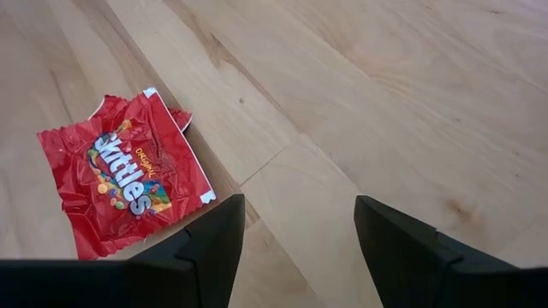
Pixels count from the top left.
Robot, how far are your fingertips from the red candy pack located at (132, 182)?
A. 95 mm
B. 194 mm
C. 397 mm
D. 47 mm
A
